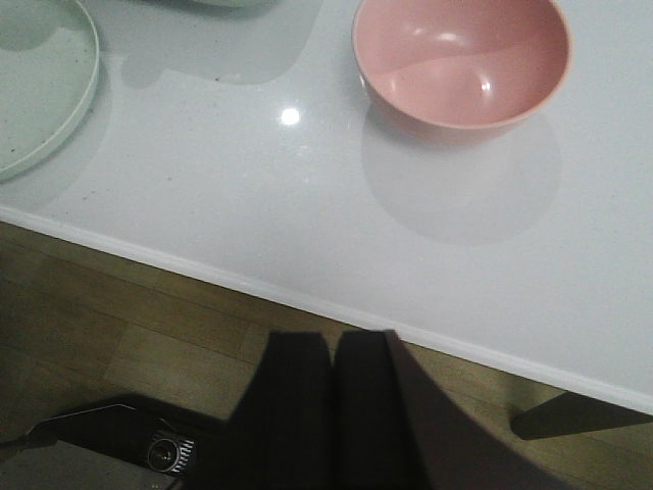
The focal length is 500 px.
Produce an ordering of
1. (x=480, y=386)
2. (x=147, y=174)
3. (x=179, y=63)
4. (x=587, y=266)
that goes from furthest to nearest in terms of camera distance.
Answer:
1. (x=480, y=386)
2. (x=179, y=63)
3. (x=147, y=174)
4. (x=587, y=266)

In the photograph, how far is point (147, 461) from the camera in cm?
88.0

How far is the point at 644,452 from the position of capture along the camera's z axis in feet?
3.242

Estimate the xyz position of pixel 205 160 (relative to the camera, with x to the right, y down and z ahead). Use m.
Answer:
(-0.083, -0.051, 0.355)

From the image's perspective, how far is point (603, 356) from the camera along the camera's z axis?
303 mm

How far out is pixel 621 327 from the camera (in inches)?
12.17

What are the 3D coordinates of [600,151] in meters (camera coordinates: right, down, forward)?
(0.193, -0.057, 0.354)

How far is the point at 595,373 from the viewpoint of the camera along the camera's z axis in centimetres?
30.0

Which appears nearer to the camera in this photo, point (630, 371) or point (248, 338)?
point (630, 371)

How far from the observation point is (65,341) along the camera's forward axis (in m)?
1.102

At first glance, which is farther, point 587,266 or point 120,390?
point 120,390

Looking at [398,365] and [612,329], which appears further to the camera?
[612,329]

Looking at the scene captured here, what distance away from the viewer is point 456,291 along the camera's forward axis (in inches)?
12.55

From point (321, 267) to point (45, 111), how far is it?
0.229m

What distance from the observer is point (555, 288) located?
0.319m

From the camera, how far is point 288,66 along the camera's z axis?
1.263ft

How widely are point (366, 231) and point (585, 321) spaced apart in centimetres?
14.5

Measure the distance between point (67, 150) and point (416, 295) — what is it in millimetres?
260

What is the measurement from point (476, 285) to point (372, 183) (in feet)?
0.317

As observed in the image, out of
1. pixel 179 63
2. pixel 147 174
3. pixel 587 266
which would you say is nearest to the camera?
pixel 587 266

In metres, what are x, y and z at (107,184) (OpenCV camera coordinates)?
(-0.148, -0.034, 0.347)

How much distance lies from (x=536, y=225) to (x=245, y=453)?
0.999ft

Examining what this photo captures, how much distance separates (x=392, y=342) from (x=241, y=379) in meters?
1.021
